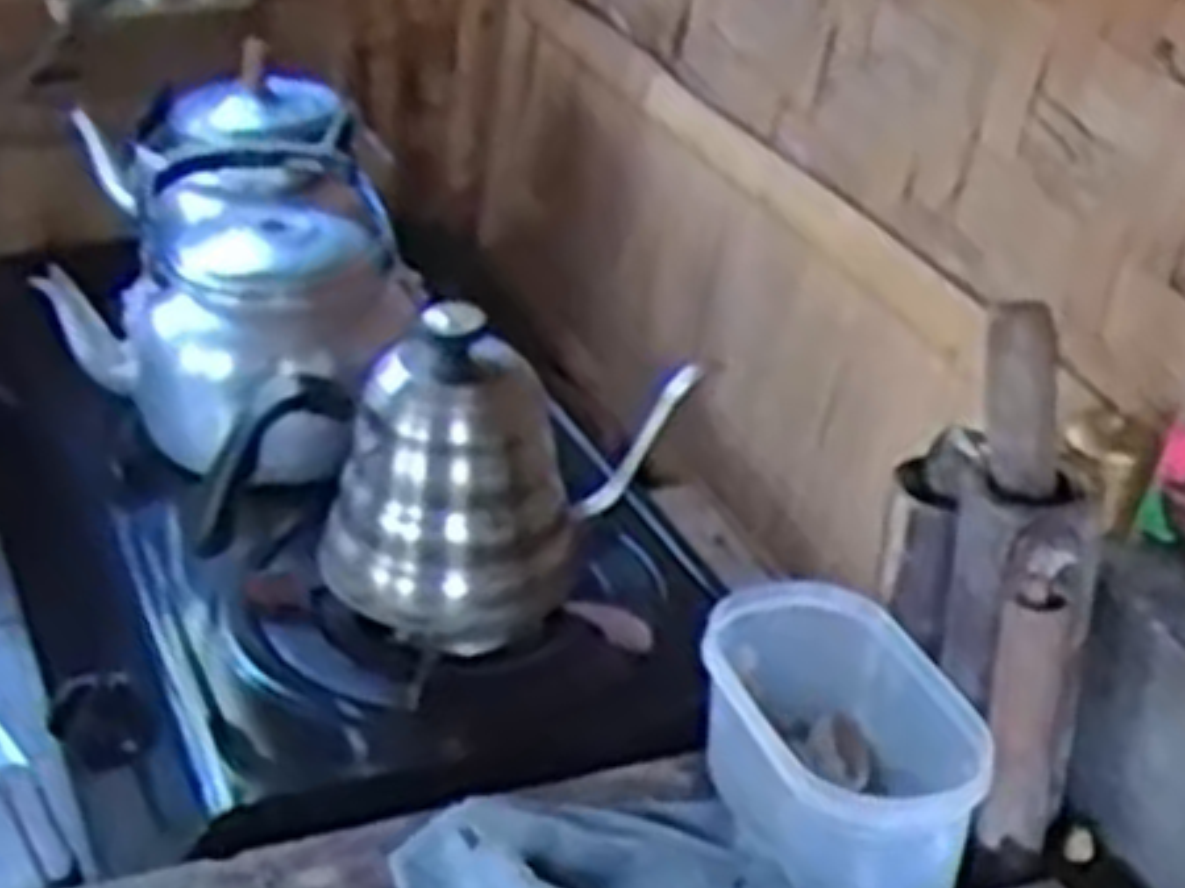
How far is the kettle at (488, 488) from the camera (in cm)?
100.4
